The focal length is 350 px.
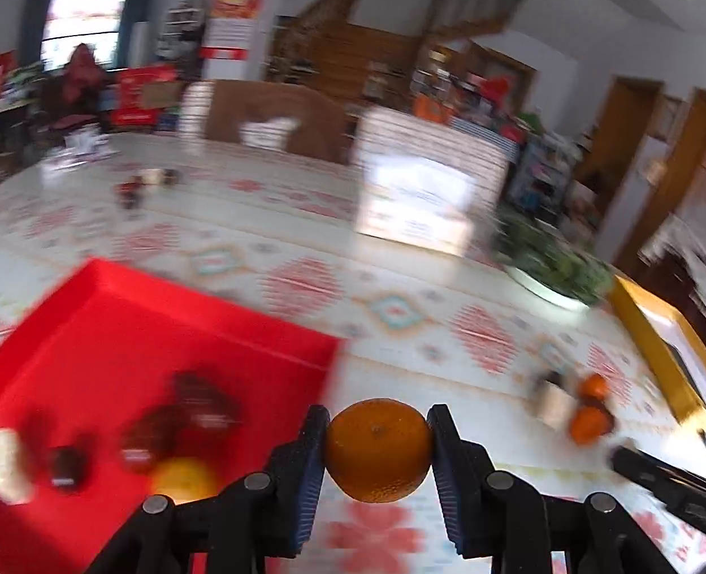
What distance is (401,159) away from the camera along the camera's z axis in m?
0.427

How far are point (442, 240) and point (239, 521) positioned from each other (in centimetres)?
41.9

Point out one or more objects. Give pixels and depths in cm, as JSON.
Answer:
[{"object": "round orange tangerine", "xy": [379, 450], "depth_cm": 9.5}, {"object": "shallow red plastic tray", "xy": [98, 339], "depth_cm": 21.3}]

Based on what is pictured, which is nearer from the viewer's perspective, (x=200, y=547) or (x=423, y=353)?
(x=200, y=547)

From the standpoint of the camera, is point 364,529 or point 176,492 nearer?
point 176,492

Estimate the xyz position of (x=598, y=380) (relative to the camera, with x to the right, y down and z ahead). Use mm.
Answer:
(241, 87, 271)

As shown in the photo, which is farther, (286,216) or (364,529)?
(286,216)

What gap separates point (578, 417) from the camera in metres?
0.229

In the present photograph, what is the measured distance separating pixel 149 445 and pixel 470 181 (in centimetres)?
45.2

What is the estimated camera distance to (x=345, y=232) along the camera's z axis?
439 mm

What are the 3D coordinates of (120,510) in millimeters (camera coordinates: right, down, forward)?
(-129, 114, 126)

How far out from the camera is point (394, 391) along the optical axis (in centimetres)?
24.7

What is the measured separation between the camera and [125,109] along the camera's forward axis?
78.51 inches

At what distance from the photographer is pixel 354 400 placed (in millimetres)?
234

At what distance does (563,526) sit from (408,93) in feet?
9.940

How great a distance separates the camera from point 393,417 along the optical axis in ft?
0.337

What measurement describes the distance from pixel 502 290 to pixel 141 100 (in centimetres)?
278.3

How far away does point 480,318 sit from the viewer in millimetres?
352
